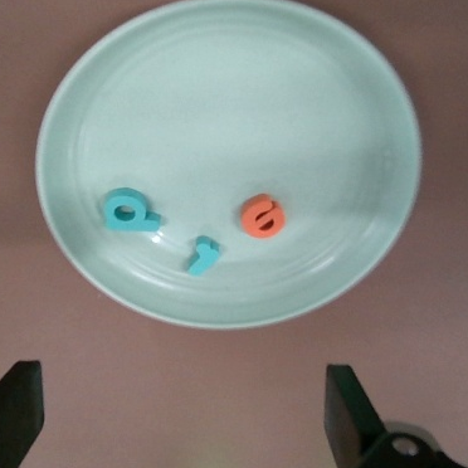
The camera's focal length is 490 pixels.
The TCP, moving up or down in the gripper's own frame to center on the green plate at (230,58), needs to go 11.9 centimetres up.
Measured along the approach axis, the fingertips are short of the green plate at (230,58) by 8.8 centimetres.
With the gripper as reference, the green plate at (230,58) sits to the right.
